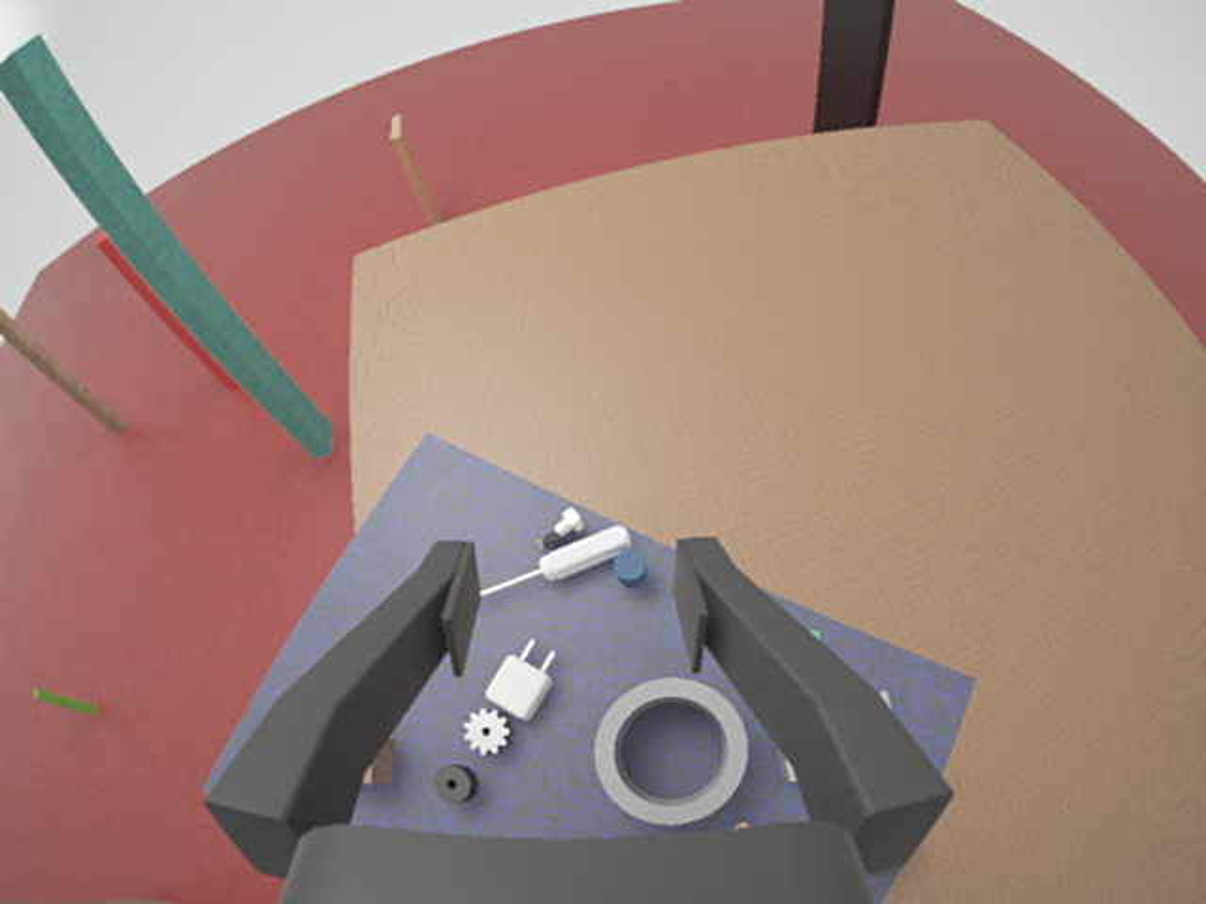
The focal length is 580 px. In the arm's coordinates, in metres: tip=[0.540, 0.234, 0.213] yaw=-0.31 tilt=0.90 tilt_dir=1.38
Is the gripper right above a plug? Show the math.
Plug: pixel (521, 684)
Going straight down, the gripper lands at: (642, 681)
Gap right in the picture: about -0.090 m
Gap up in the picture: about -0.001 m
Picture right, in the arm's axes = (cos(yaw), sin(yaw)) = (cos(-0.31), sin(-0.31)) = (0.952, -0.305)
Picture up, in the arm's axes = (-sin(yaw), cos(yaw)) = (0.305, 0.952)
Move = gap right * picture right + gap up * picture up = -0.090 * (0.952, -0.305) + (-0.001) * (0.305, 0.952) = (-0.086, 0.026) m
New position = tip + move = (0.540, 0.234) + (-0.086, 0.026) = (0.454, 0.260) m
Length of the move = sqrt((-0.086)^2 + 0.026^2) = 0.090 m
Lined up (within 0.02 m)? 0.090 >= 0.02, so no
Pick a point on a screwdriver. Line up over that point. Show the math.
Screwdriver: pixel (577, 556)
Going straight down, the gripper lands at: (642, 681)
Gap right in the picture: about -0.046 m
Gap up in the picture: about 0.100 m
Picture right, in the arm's axes = (cos(yaw), sin(yaw)) = (cos(-0.31), sin(-0.31)) = (0.952, -0.305)
Picture up, in the arm's axes = (-sin(yaw), cos(yaw)) = (0.305, 0.952)
Move = gap right * picture right + gap up * picture up = -0.046 * (0.952, -0.305) + 0.100 * (0.305, 0.952) = (-0.013, 0.109) m
New position = tip + move = (0.540, 0.234) + (-0.013, 0.109) = (0.527, 0.343) m
Length of the move = sqrt((-0.013)^2 + 0.109^2) = 0.110 m
Lined up to begin with (within 0.02 m)? 0.110 >= 0.02, so no
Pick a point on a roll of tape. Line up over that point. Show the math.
Roll of tape: pixel (668, 810)
Going straight down, the gripper lands at: (642, 681)
Gap right in the picture: about 0.016 m
Gap up in the picture: about -0.096 m
Picture right, in the arm's axes = (cos(yaw), sin(yaw)) = (cos(-0.31), sin(-0.31)) = (0.952, -0.305)
Picture up, in the arm's axes = (-sin(yaw), cos(yaw)) = (0.305, 0.952)
Move = gap right * picture right + gap up * picture up = 0.016 * (0.952, -0.305) + (-0.096) * (0.305, 0.952) = (-0.014, -0.096) m
New position = tip + move = (0.540, 0.234) + (-0.014, -0.096) = (0.526, 0.138) m
Length of the move = sqrt((-0.014)^2 + (-0.096)^2) = 0.097 m
Lined up to begin with (within 0.02 m)? 0.097 >= 0.02, so no
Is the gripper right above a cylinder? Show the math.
Cylinder: pixel (630, 569)
Going straight down, the gripper lands at: (642, 681)
Gap right in the picture: about -0.004 m
Gap up in the picture: about 0.084 m
Picture right, in the arm's axes = (cos(yaw), sin(yaw)) = (cos(-0.31), sin(-0.31)) = (0.952, -0.305)
Picture up, in the arm's axes = (-sin(yaw), cos(yaw)) = (0.305, 0.952)
Move = gap right * picture right + gap up * picture up = -0.004 * (0.952, -0.305) + 0.084 * (0.305, 0.952) = (0.022, 0.081) m
New position = tip + move = (0.540, 0.234) + (0.022, 0.081) = (0.562, 0.315) m
Length of the move = sqrt(0.022^2 + 0.081^2) = 0.084 m
Lined up (within 0.02 m)? 0.084 >= 0.02, so no
